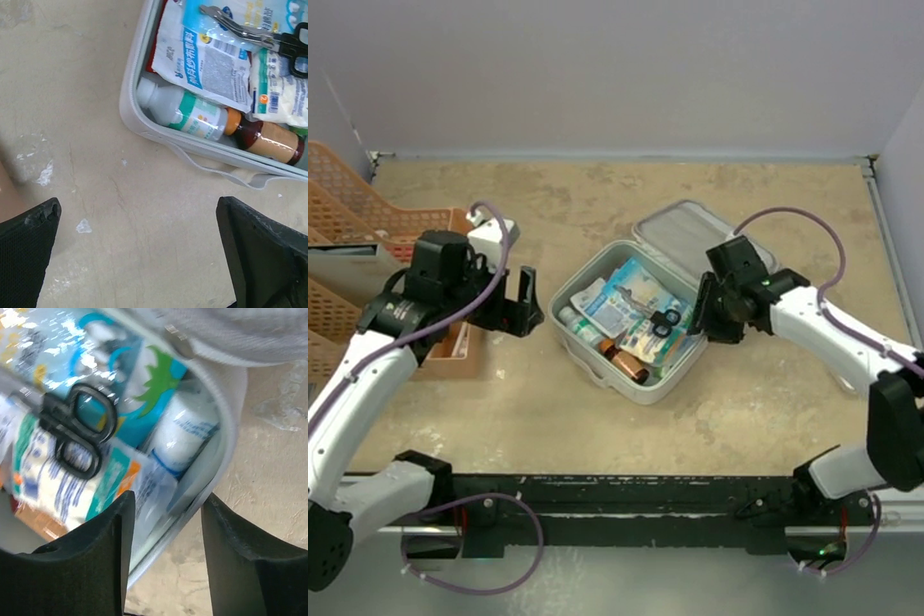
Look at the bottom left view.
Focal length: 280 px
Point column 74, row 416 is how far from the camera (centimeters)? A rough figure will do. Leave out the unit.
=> 17
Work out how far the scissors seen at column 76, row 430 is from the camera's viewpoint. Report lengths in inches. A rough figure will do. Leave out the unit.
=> 7
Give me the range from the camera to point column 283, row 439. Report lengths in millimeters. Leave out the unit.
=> 183
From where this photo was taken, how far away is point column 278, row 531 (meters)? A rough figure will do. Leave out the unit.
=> 0.22
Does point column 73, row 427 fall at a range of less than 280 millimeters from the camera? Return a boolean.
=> True
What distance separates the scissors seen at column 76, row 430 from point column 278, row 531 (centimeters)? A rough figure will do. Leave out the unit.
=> 17
